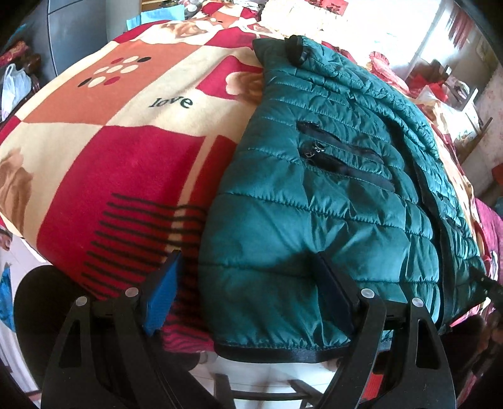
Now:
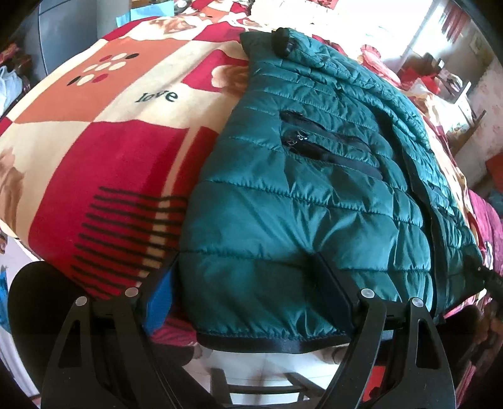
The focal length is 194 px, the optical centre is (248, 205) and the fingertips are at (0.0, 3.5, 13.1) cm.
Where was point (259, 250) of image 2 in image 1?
[278, 264]
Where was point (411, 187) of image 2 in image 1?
[421, 199]
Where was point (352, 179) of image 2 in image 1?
[368, 193]
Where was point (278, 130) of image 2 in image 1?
[296, 141]
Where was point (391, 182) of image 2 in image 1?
[403, 194]
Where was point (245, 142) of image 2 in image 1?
[264, 154]
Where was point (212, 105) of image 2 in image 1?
[228, 114]
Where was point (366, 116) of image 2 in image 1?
[378, 126]
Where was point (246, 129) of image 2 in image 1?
[265, 140]
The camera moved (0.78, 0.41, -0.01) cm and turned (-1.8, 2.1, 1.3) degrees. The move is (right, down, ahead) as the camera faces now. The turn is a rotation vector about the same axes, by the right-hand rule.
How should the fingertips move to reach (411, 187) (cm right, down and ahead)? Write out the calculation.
Match in image 1: (421, 199)
Lens distortion: too large to triangulate
Depth ≈ 16.0 cm
Right of the camera ≈ 18.2 cm
Down from the camera ≈ -2.1 cm
Offset = (right, down, depth) - fingertips = (18.2, -2.1, 16.0) - (0.0, 3.5, 13.1) = (18.2, -5.6, 2.9) cm
Between the fingers? no
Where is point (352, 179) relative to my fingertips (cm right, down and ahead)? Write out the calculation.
Match in image 1: (368, 193)
Lens distortion: too large to triangulate
Depth ≈ 13.7 cm
Right of the camera ≈ 8.2 cm
Down from the camera ≈ -2.1 cm
Offset = (right, down, depth) - fingertips = (8.2, -2.1, 13.7) - (0.0, 3.5, 13.1) = (8.2, -5.6, 0.6) cm
Between the fingers? no
